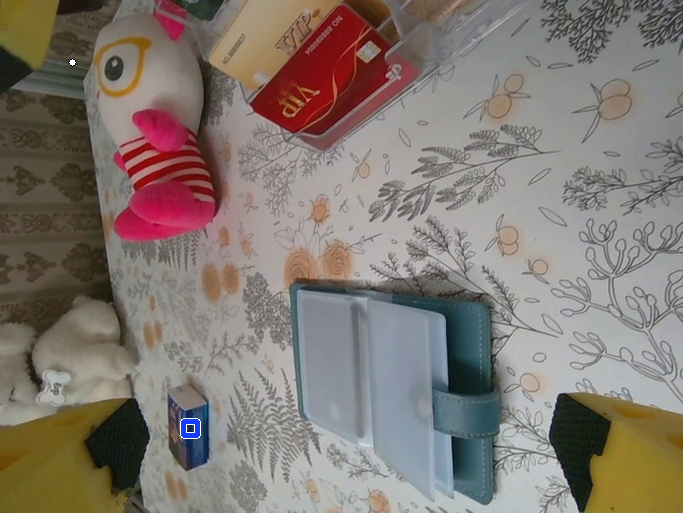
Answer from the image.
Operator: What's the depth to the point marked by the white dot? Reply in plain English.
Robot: The range from the camera to the point marked by the white dot is 69.6 cm.
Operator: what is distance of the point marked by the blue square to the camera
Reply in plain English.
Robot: In this image, the depth of the point marked by the blue square is roughly 43.7 cm.
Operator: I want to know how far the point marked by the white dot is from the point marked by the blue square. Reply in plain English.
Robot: Measured point to point, the point marked by the white dot and the point marked by the blue square are 64.3 cm apart.
